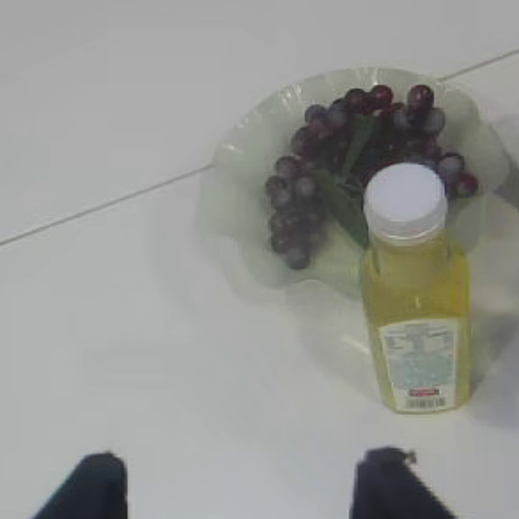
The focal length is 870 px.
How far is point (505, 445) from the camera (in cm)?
55.8
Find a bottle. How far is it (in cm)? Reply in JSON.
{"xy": [415, 277], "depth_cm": 45.8}
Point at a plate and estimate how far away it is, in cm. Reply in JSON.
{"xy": [232, 206], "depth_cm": 67.1}
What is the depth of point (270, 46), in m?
0.814
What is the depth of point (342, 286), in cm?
63.8
